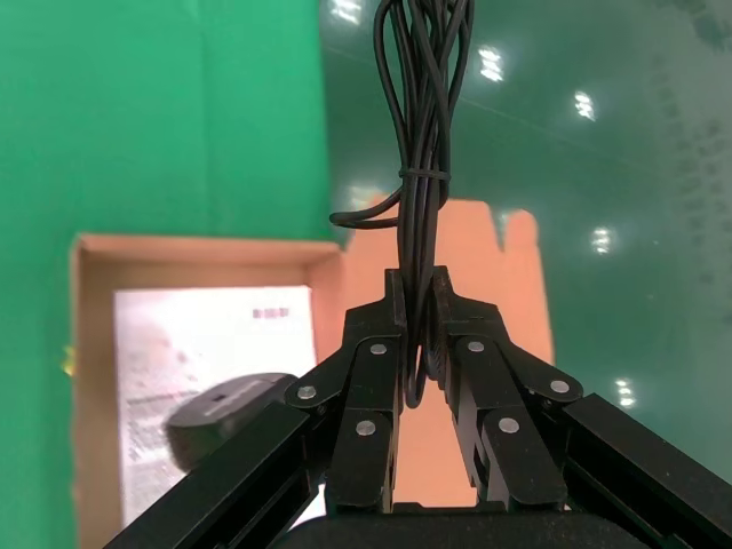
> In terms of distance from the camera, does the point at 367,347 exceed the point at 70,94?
No
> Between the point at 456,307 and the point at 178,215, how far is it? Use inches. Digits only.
11.9
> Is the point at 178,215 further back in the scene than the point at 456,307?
Yes
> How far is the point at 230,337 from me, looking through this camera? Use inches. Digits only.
14.8
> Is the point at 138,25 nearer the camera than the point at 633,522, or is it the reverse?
point at 633,522
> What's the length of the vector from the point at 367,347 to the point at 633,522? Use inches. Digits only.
2.4
